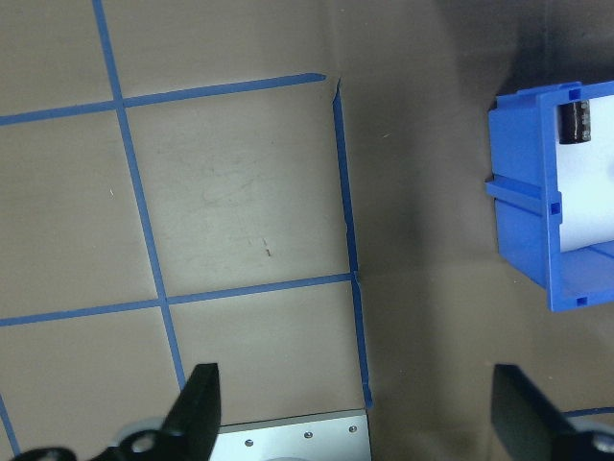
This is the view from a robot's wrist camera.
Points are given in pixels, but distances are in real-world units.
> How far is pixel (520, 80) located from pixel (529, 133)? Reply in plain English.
About 4.5 in.
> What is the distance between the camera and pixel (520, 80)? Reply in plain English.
About 19.7 in from the camera.
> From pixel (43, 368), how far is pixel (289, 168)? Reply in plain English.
roughly 16.2 in
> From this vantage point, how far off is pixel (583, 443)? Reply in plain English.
The camera is 4.2 in from pixel (583, 443).
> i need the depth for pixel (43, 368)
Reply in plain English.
The depth is 22.6 in.
